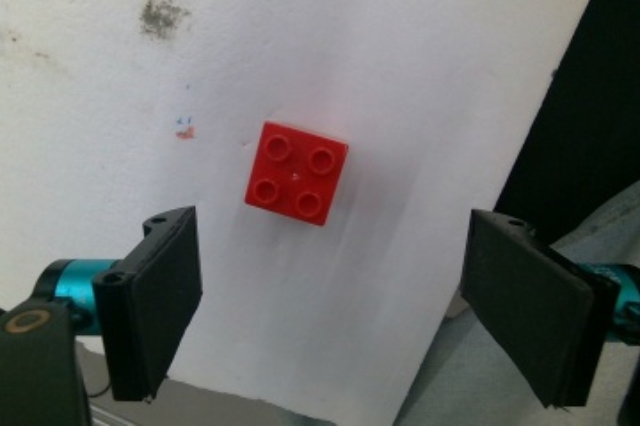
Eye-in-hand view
Of the red four-stud brick and the white table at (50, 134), the lower depth value goes to the red four-stud brick.
The red four-stud brick is approximately 31 millimetres in width.
